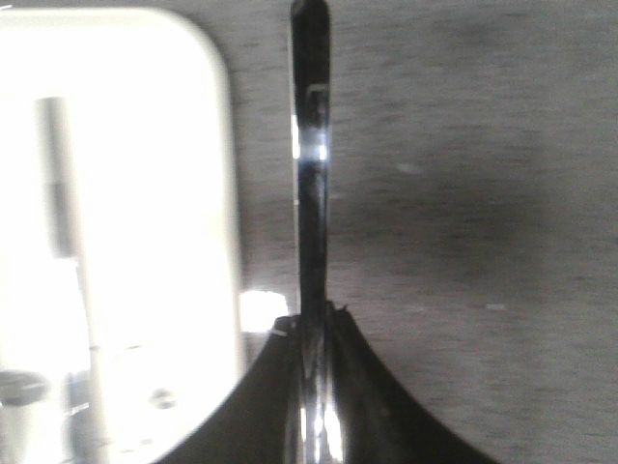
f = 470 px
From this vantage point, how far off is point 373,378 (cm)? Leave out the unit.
8.3
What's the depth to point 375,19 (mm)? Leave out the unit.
231
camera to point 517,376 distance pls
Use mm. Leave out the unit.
238
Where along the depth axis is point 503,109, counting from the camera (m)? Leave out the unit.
0.233
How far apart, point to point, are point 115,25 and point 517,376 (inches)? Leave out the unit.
10.1
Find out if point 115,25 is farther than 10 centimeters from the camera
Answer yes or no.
yes
